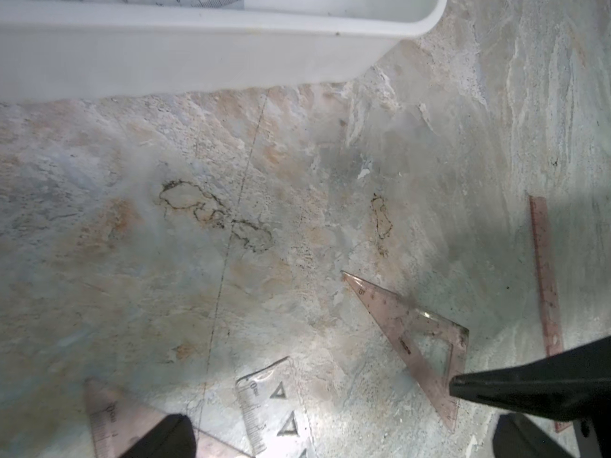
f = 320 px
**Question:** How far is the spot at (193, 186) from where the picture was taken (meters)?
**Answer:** 0.165

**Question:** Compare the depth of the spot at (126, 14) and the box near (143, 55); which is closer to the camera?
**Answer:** spot at (126, 14)

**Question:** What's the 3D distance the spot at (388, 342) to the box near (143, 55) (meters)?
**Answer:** 0.182

